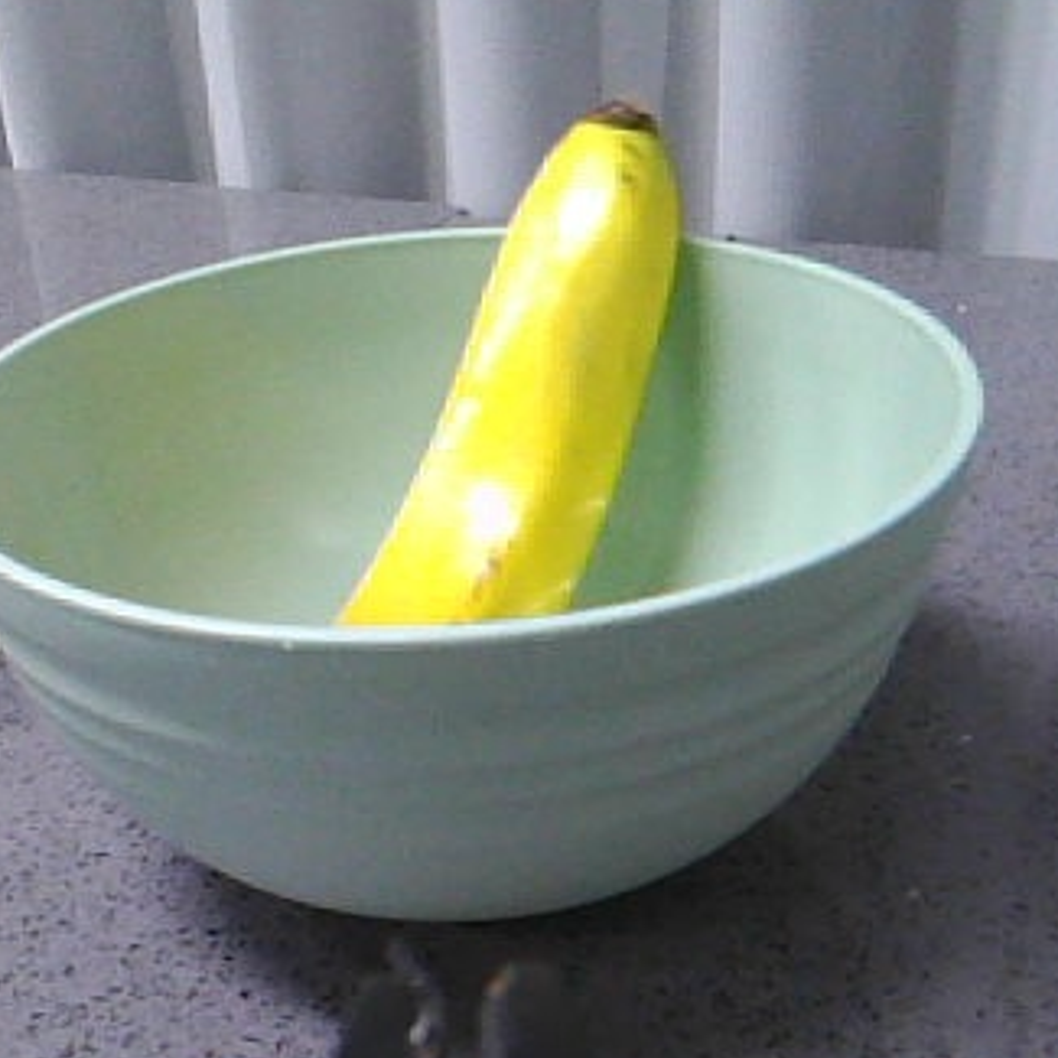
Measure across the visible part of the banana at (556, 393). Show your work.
Physical size ≈ 4.1 cm
Edge pixels: (463, 354), (634, 427)
Apparent size = √((634 − 463)² + (427 − 354)²) = 186 px
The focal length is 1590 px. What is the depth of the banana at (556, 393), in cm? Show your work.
Distance = focal length × physical size / apparent size = 1590 × 4.1 / 186 = 35.0 cm
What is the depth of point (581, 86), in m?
0.726
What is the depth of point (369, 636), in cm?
22.7
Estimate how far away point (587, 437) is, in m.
0.344
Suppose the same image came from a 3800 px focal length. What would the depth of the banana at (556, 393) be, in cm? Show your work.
Distance = focal length × physical size / apparent size = 3800 × 4.1 / 186 = 83.8 cm
